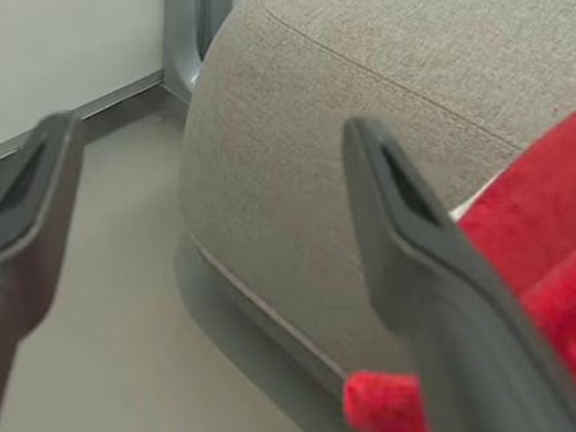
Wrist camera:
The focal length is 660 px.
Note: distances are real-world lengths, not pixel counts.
Based on this photo, what's the distance between the spot at pixel (179, 134) and the spot at pixel (51, 23)? Round it. -> roughly 25 centimeters
Guess how far the spot at pixel (132, 71) is from the lens. Round it. -> roughly 75 centimeters
Give me the range from the camera to the spot at pixel (51, 23). Round it. -> roughly 61 centimeters
From the camera, how far is the spot at pixel (109, 78)? Round it. -> roughly 73 centimeters
Now determine: the spot at pixel (270, 282) or the spot at pixel (179, 134), which is farther from the camera? -> the spot at pixel (179, 134)
Which one is less deep in the scene, the spot at pixel (2, 246) or the spot at pixel (163, 301)? -> the spot at pixel (2, 246)
